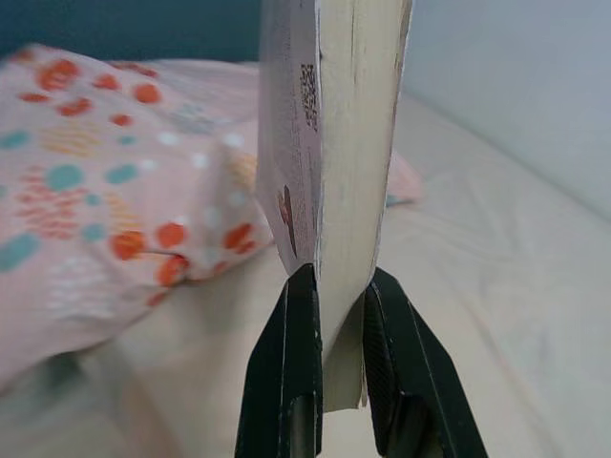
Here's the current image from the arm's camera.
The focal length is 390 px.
Which one is closer up, the point at (357,385) or the point at (411,438)? point at (411,438)
Would you say the point at (214,190) or the point at (334,399) is farther from the camera? point at (214,190)
The point at (21,311) is how far from the camera in millimetres? A rough figure will do. 330
Guess how far the point at (558,364) is from the lens. (Unit: millimetres) A rough figure will do. 495
